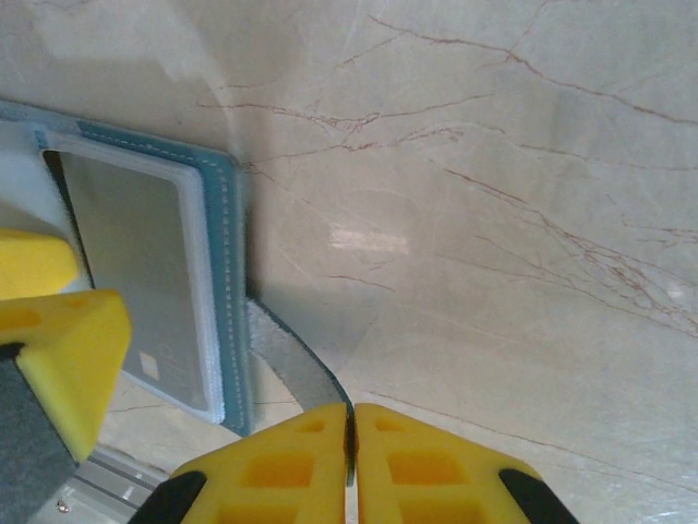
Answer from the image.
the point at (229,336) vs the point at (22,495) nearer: The point at (22,495)
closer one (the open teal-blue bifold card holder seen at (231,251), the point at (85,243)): The open teal-blue bifold card holder seen at (231,251)
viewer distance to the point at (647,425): 9.7 centimetres
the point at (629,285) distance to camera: 8.6 centimetres
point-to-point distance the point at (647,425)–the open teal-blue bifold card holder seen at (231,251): 11.0 centimetres
